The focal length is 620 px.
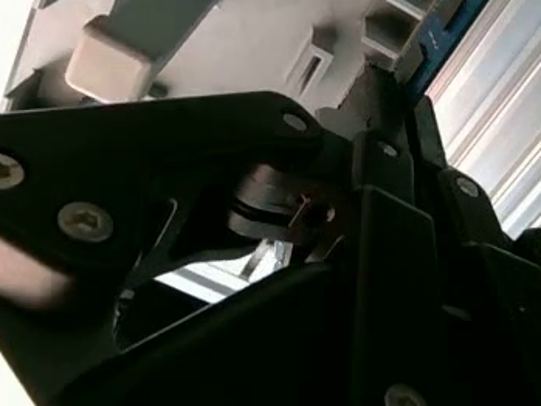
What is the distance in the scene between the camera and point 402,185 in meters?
0.113

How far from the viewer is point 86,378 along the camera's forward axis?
6.6 cm

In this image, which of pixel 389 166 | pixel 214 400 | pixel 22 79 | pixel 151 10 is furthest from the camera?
pixel 22 79

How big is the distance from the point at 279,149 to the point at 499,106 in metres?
0.304

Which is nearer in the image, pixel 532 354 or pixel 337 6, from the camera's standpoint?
pixel 532 354

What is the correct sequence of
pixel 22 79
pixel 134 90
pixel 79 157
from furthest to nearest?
pixel 22 79 → pixel 134 90 → pixel 79 157

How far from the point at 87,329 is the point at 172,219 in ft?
0.086

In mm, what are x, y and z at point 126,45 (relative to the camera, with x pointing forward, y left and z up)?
(234, 53, 59)

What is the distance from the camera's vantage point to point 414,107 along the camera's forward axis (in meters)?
0.150

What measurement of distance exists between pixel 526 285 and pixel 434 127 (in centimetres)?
6.0

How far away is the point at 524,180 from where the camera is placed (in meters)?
0.399

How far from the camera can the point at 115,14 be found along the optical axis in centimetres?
25.0

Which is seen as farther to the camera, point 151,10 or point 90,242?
point 151,10

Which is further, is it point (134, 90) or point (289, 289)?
point (134, 90)

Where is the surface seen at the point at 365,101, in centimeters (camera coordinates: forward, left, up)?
(14.5, -2.3, 2.4)

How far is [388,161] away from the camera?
4.64 inches

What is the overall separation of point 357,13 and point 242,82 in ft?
0.275

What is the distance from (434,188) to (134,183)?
0.066 meters

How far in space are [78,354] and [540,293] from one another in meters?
0.067

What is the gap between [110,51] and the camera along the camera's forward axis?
0.234 metres

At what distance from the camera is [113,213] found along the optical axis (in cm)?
8.2

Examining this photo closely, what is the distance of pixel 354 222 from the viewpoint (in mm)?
97

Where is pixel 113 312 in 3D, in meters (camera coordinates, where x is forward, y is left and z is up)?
(0.081, 0.019, -0.014)
